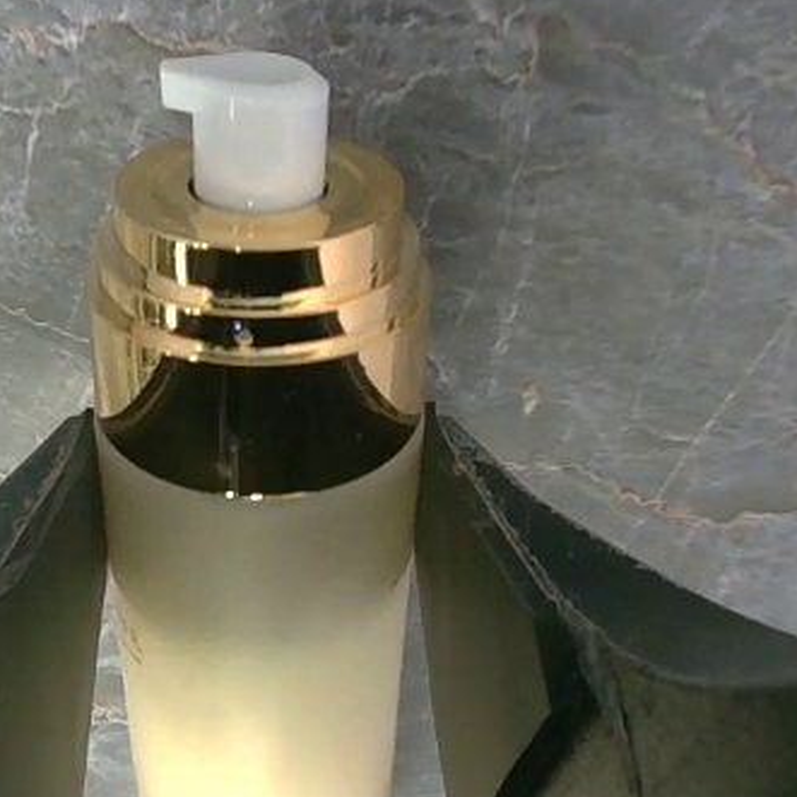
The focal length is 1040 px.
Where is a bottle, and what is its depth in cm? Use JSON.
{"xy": [256, 275], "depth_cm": 11.1}
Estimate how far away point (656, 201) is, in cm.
16.6
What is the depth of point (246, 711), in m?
0.14
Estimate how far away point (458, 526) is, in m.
0.11
